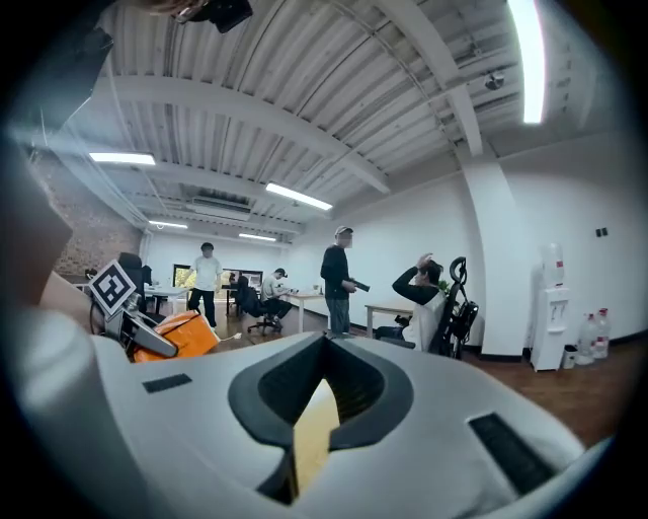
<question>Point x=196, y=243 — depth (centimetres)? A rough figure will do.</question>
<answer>403 centimetres</answer>
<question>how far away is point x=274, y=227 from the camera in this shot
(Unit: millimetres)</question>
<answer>4380 millimetres</answer>
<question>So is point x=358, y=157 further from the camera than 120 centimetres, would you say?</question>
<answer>Yes</answer>
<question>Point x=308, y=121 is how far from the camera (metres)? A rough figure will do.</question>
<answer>1.45 metres</answer>
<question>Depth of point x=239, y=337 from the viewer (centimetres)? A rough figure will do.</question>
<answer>215 centimetres</answer>
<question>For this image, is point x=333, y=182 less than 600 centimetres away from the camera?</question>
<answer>Yes</answer>
